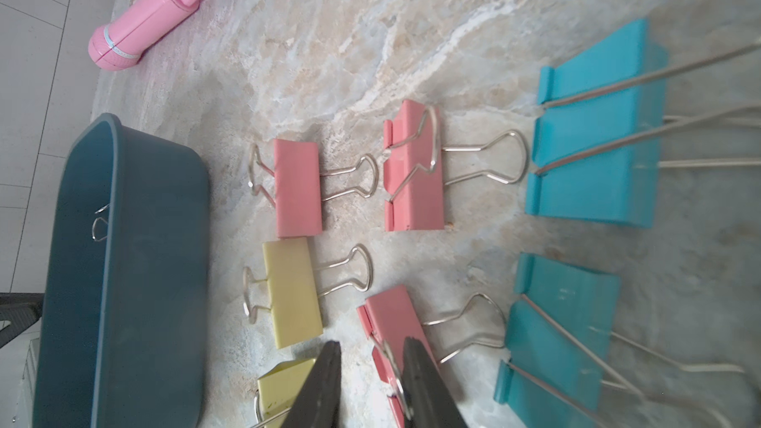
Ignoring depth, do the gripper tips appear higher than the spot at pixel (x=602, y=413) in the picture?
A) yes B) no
A) yes
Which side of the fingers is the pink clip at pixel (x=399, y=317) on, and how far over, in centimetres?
right: 1.1 cm
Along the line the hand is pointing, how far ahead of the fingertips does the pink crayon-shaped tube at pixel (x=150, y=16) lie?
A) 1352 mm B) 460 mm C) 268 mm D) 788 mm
C) 268 mm
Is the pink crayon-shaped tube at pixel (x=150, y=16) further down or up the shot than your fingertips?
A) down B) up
B) up
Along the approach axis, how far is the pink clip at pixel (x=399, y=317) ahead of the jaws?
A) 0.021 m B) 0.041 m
A) 0.021 m
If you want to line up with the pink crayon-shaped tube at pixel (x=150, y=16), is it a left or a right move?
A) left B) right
A) left
